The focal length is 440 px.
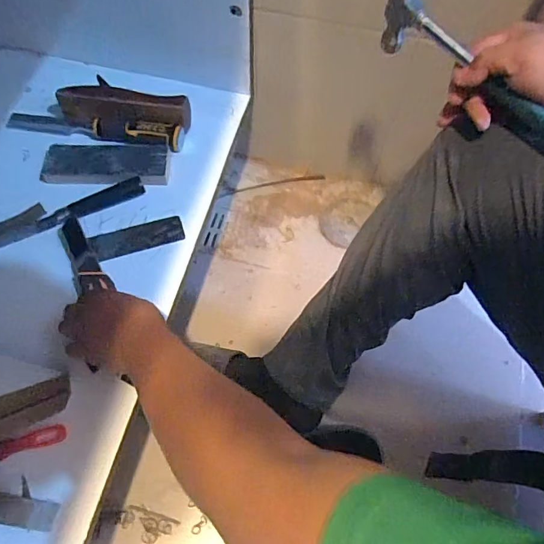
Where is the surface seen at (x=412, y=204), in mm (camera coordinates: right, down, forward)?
(166, -76, 540)

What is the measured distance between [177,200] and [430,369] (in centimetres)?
48.6

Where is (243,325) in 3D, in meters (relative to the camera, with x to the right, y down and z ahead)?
(-0.049, 0.093, 0.743)

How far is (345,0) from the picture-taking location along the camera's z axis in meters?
0.633

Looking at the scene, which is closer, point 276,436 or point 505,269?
point 276,436

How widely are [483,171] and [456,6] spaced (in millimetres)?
279

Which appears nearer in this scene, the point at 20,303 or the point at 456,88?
the point at 456,88

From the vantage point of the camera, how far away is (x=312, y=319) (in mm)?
574

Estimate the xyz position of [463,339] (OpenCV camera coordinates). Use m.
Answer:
(0.320, 0.115, 0.738)

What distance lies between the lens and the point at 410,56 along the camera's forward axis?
2.292 ft

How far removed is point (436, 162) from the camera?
51.9cm

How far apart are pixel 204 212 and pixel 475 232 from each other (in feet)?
1.171

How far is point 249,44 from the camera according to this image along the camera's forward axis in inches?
27.54

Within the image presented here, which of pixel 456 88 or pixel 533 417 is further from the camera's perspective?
pixel 533 417

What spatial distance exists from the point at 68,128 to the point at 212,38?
26.0cm

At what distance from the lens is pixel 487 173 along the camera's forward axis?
1.592ft

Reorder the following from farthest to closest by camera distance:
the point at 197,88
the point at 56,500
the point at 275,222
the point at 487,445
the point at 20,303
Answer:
1. the point at 275,222
2. the point at 197,88
3. the point at 487,445
4. the point at 20,303
5. the point at 56,500

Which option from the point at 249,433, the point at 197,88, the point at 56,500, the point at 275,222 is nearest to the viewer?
the point at 249,433

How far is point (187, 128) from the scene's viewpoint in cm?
70.3

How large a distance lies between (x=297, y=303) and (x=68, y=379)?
0.396m

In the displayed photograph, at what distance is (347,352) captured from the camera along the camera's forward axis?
1.909ft

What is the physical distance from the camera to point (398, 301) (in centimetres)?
55.6

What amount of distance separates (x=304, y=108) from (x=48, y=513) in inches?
28.03
